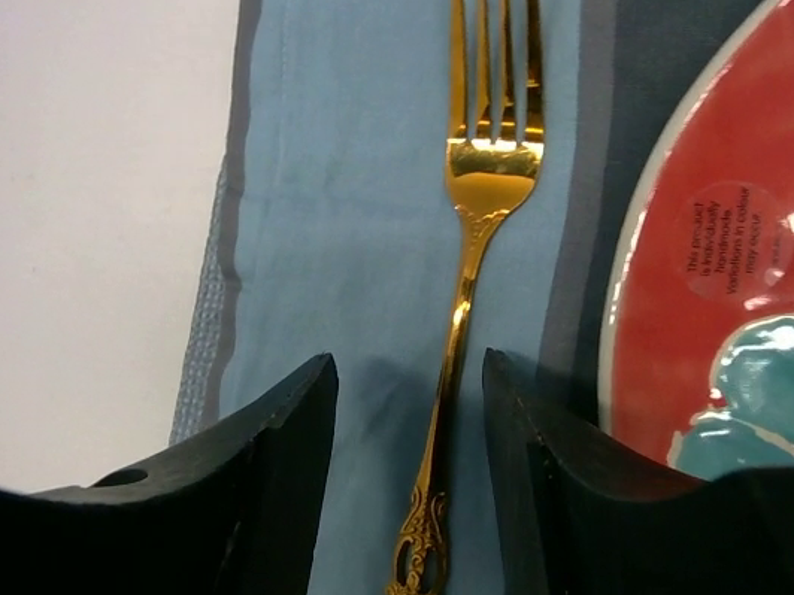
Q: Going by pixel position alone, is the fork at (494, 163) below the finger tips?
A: nope
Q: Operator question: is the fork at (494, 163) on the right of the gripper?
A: yep
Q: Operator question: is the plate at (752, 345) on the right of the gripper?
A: yep
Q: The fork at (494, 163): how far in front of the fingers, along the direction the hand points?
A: 3.8 cm
